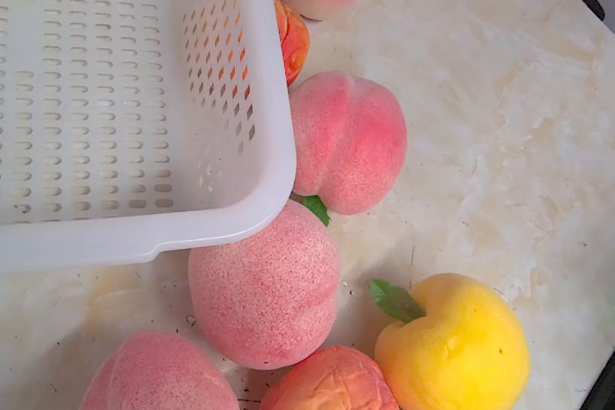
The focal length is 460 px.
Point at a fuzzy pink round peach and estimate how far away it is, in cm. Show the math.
Location: (266, 279)
Opposite edges: (201, 328), (338, 258)
Apparent size = sqrt((338 - 201)**2 + (328 - 258)**2) = 154 px
Actual size ~ 7.3 cm
Depth = focal length * actual size / apparent size = 460 * 7.3 / 154 = 21.8 cm
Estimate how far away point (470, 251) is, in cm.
33.9
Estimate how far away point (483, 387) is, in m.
0.23
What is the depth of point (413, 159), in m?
0.35
